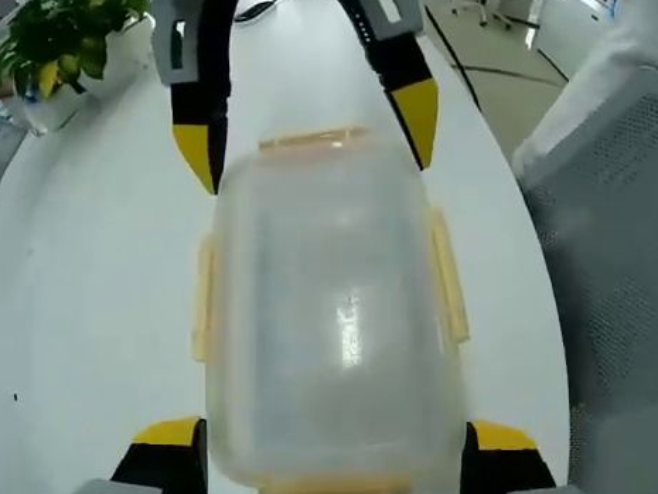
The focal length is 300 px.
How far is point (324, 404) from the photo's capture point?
157 mm

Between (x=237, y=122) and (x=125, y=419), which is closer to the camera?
(x=125, y=419)

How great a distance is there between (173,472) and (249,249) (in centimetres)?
14.9

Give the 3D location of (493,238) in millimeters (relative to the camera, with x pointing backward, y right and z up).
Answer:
(-201, 123, 9)

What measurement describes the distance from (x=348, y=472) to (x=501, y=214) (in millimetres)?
215

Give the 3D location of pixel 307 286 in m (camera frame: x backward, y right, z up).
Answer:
(-0.184, -0.013, -0.024)

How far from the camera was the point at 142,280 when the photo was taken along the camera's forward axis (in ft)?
0.734

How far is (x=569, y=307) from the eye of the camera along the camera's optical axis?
187mm

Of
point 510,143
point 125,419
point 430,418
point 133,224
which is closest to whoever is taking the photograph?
point 430,418

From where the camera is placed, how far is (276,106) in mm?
295

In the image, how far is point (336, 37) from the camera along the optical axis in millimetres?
365

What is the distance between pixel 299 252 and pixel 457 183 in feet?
0.458

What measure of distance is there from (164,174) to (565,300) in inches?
15.69

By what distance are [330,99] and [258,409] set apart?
0.288 m

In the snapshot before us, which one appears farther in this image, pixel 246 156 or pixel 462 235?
pixel 246 156

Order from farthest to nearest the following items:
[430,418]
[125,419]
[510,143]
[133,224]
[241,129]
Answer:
[510,143] → [241,129] → [133,224] → [125,419] → [430,418]

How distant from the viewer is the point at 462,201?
0.217 metres

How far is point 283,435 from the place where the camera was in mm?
151

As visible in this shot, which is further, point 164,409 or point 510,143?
point 510,143

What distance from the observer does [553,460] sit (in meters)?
0.123

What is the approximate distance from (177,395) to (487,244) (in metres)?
0.254

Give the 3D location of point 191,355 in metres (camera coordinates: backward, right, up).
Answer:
(-0.190, -0.100, -0.076)

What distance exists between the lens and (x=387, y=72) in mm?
107
